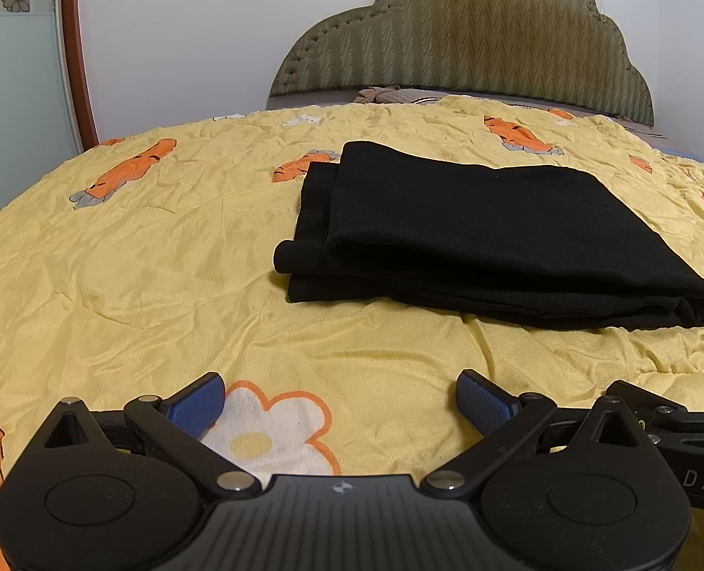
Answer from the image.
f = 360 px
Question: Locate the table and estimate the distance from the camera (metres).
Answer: No table in this image.

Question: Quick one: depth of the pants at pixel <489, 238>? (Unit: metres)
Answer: ~0.18 metres.

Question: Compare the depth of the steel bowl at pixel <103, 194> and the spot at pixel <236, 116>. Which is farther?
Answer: No steel bowl visible.

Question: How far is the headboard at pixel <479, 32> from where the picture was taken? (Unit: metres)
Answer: ~1.09 metres.

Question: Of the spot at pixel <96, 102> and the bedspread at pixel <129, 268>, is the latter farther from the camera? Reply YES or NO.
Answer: NO.

